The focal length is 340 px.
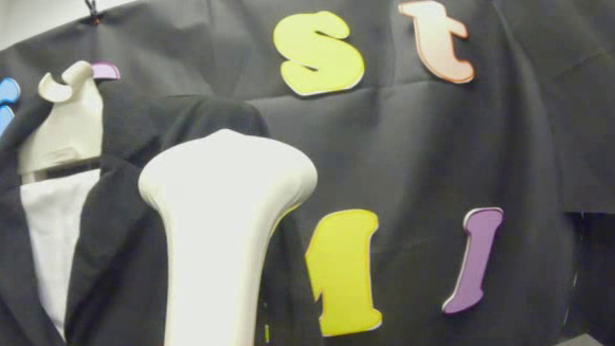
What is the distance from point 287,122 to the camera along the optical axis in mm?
696

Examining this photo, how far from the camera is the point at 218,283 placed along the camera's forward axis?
112 millimetres

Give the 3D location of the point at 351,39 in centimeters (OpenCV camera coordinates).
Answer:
(12.3, -35.3, 73.4)

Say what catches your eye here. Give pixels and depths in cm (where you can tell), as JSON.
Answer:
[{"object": "garment steamer", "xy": [216, 296], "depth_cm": 10.8}, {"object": "pale hanger", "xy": [68, 120]}, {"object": "dark jacket", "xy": [115, 273], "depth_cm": 24.1}]

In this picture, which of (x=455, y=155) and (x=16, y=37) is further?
(x=16, y=37)

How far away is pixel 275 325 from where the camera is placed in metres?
0.27

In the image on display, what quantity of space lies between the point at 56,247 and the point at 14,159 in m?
0.14

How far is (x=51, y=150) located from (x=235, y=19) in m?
0.60

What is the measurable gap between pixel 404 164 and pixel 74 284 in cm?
63.4

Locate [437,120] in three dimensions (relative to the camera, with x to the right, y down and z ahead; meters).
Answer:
(0.295, -0.138, 0.710)

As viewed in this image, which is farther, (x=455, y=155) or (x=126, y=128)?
(x=455, y=155)

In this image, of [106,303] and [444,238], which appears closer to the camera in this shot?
[106,303]

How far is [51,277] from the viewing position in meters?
0.25

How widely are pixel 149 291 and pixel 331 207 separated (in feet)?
1.55

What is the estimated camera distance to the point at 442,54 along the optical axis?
2.357 ft

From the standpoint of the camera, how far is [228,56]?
2.340ft

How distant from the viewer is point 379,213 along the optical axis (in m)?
0.69

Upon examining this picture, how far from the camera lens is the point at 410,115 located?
0.71 meters
